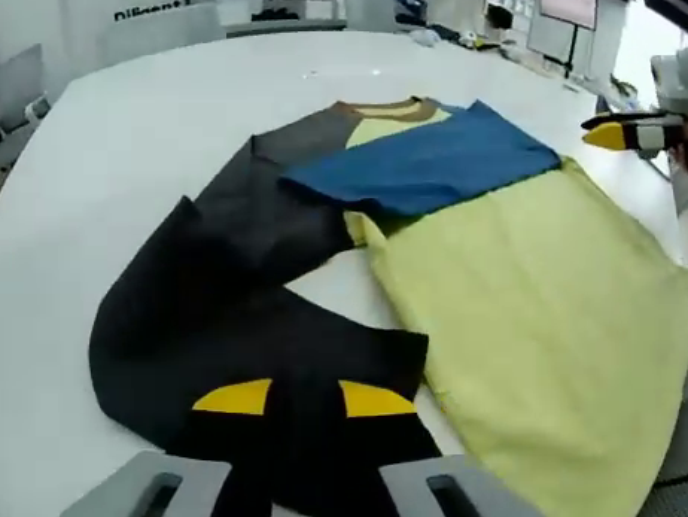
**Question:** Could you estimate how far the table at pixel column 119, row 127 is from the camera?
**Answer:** The table at pixel column 119, row 127 sits about 29.2 centimeters away.

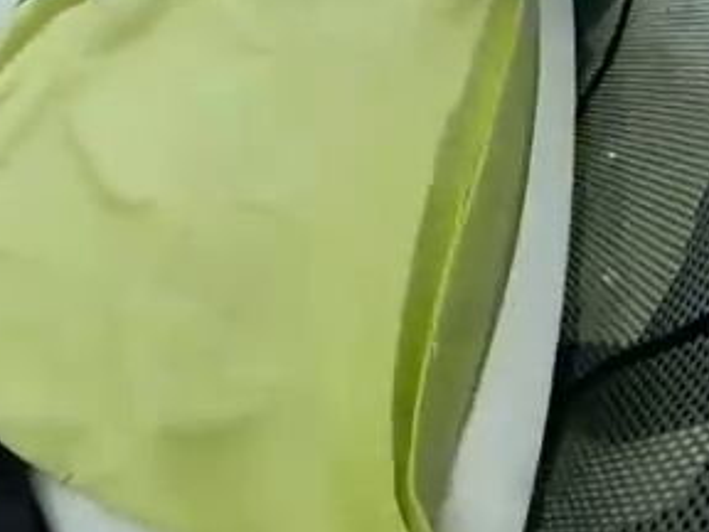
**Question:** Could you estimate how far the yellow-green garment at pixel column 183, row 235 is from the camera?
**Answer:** The yellow-green garment at pixel column 183, row 235 sits about 18.0 centimeters away.

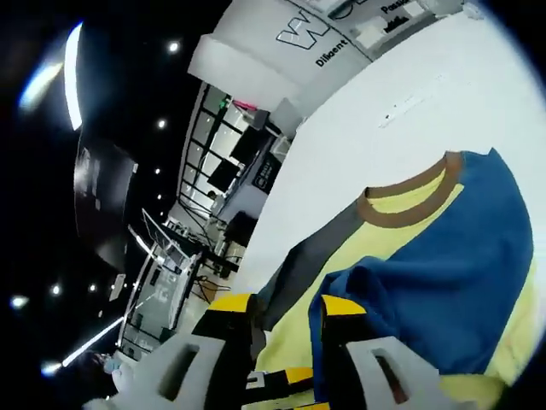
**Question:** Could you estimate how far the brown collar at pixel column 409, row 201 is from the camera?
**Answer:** The brown collar at pixel column 409, row 201 sits about 15.7 centimeters away.

